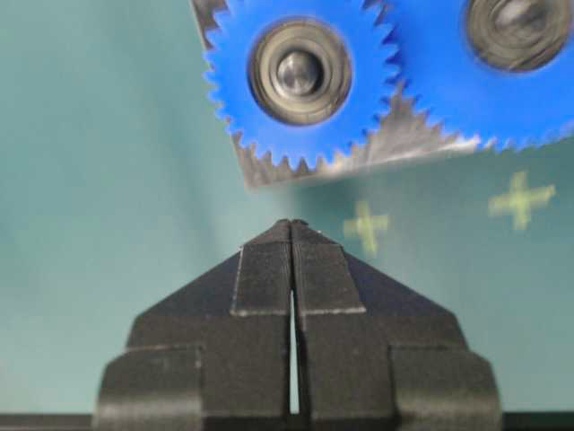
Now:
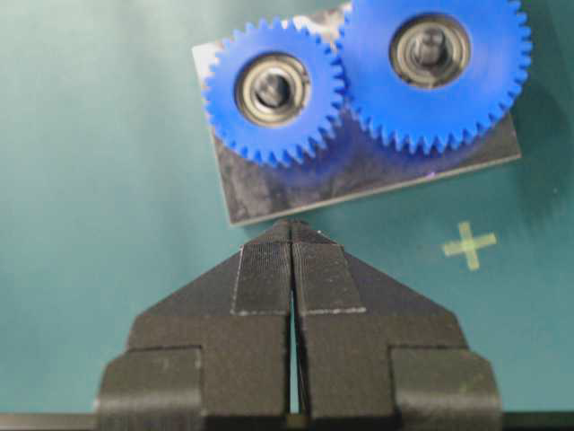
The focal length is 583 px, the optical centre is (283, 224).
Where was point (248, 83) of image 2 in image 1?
[267, 58]
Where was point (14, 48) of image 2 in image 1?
out of view
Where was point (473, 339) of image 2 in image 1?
[512, 296]
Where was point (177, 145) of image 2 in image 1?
[171, 76]
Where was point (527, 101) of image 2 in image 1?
out of view
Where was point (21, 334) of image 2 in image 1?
[27, 279]
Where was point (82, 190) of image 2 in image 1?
[64, 129]
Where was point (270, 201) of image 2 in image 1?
hidden
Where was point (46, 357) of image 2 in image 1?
[58, 302]
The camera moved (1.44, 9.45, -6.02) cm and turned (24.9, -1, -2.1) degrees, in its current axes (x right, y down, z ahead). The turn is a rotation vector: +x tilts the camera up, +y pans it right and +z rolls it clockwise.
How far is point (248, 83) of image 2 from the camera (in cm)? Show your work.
Same point in image 1: (267, 58)
Lens distortion: small
Corrected for the turn = (267, 58) rotated by (-24.9, 1, 2.1) degrees = (279, 316)
Disparity in y = 316 - 83 = 233 px
Pixels from centre = 316 - 224 = 92 px
Depth = (focal length * move down - pixels from centre * move ahead) / disparity = (583 * 9.45 - 92 * (-6.02)) / 233 = (5509.35 - (-553.84)) / 233 = 6063.19 / 233 = 26.0 cm
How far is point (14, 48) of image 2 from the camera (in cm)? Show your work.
Same point in image 1: out of view, so can't triangulate
Depth ≈ 35.7 cm
